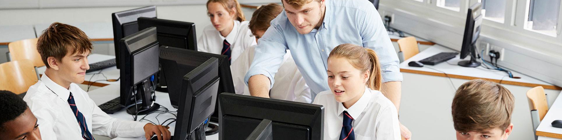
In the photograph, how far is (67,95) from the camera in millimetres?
1696

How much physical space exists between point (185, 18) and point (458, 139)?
4425 millimetres

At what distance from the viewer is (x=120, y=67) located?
2.08m

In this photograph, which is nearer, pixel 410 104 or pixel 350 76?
pixel 350 76

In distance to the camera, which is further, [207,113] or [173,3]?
[173,3]

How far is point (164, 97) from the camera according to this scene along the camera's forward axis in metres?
2.47

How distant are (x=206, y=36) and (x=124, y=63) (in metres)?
1.12

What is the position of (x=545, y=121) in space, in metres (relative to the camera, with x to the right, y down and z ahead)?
(1.38, 0.27, 2.27)

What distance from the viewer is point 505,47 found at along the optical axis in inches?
123

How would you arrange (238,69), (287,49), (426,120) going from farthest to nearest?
(426,120)
(238,69)
(287,49)

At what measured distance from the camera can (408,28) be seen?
14.1ft

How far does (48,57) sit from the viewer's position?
1.69 meters

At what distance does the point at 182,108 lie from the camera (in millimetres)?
1354

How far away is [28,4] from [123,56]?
3279 mm

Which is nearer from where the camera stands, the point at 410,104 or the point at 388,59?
the point at 388,59

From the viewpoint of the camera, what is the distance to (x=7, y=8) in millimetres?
4516

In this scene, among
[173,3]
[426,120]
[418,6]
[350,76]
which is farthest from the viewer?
[173,3]

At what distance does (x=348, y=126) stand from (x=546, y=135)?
4.13ft

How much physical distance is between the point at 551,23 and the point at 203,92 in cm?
254

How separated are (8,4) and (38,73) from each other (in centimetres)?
230

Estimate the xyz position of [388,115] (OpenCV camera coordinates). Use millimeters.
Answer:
(366, 154, 1476)

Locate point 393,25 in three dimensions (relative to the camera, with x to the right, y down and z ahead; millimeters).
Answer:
(1188, -474, 4587)

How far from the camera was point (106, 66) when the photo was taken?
3055 mm
